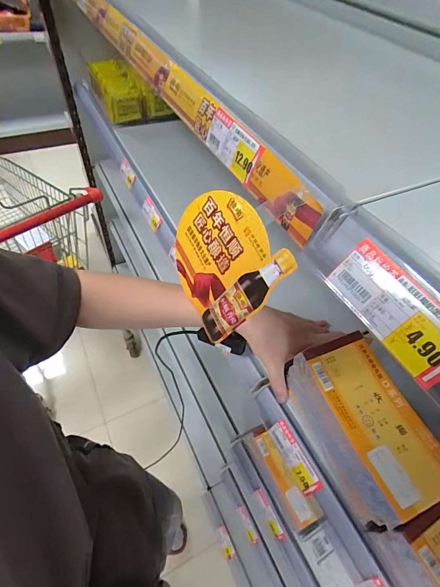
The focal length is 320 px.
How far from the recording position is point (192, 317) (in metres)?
0.42

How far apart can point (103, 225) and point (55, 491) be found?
4.974ft

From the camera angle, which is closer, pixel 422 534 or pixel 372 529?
pixel 422 534

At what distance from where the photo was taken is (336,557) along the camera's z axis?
0.53m

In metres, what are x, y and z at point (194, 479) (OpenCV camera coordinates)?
(-0.091, 0.664, 1.144)

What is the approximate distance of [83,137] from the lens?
1.24 m

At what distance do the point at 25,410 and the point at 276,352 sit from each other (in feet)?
0.92

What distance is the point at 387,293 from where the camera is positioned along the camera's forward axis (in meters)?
0.19

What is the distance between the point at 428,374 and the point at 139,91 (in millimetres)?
901

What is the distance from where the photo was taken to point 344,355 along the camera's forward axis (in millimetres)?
365

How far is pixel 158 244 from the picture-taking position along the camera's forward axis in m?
1.28

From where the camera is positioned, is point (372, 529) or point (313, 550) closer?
point (372, 529)

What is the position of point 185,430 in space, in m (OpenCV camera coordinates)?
(-0.125, 0.489, 1.148)

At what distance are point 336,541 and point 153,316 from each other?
49.8 cm

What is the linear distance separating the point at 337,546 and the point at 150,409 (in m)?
1.06

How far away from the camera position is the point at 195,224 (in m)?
0.24

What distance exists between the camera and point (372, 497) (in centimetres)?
30.6

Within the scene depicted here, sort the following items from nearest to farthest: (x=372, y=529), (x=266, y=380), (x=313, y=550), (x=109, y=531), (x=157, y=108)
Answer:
(x=372, y=529)
(x=109, y=531)
(x=266, y=380)
(x=313, y=550)
(x=157, y=108)

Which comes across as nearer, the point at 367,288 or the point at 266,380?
the point at 367,288

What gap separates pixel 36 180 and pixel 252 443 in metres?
1.16

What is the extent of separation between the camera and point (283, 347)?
1.365 feet

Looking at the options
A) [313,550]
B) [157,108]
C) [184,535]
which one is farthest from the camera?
[184,535]

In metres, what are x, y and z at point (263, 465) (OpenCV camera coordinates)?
(0.084, 0.329, 0.617)
